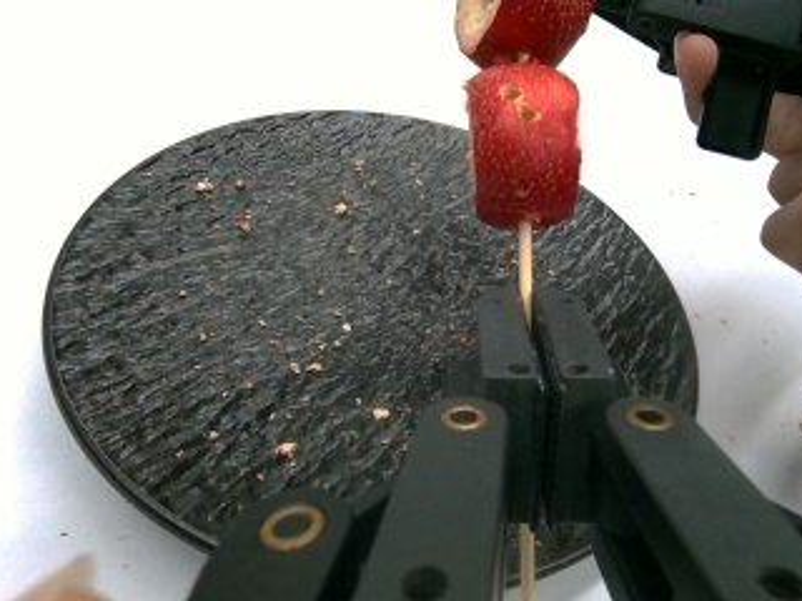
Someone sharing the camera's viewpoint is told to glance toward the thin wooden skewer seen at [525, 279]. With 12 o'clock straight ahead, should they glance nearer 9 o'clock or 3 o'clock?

3 o'clock

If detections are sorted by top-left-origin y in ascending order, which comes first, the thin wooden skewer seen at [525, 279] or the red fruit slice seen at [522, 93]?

The red fruit slice

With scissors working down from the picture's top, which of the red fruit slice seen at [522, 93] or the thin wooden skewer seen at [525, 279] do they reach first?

The red fruit slice

